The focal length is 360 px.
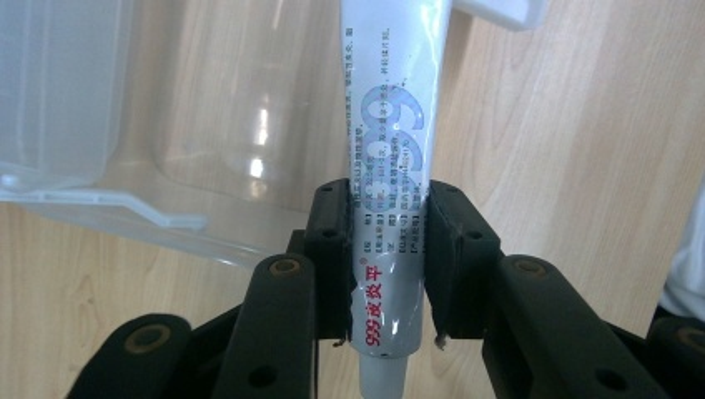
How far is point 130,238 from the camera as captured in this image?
27.7cm

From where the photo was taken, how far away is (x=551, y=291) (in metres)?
0.066

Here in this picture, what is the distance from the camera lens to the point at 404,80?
0.289 feet

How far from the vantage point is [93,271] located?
0.937 feet

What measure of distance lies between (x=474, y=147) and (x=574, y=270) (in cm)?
10.6

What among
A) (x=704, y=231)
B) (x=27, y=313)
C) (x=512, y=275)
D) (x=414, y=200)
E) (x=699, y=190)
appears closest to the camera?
(x=512, y=275)

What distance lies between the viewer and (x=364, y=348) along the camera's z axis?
0.102 meters

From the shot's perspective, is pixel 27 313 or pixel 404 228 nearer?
pixel 404 228

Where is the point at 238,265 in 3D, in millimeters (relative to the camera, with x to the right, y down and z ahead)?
(-85, 49, 268)

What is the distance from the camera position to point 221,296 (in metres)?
0.274

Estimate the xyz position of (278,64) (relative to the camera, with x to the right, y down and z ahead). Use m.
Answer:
(-0.050, -0.092, 0.243)

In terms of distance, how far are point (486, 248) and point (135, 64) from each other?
0.277 metres

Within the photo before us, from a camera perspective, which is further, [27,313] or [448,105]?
[27,313]

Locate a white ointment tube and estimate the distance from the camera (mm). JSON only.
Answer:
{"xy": [391, 158], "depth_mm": 92}

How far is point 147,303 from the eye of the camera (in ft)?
0.929

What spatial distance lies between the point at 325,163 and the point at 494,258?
0.183m

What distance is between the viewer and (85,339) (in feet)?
0.969

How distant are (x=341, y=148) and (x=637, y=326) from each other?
0.230 meters
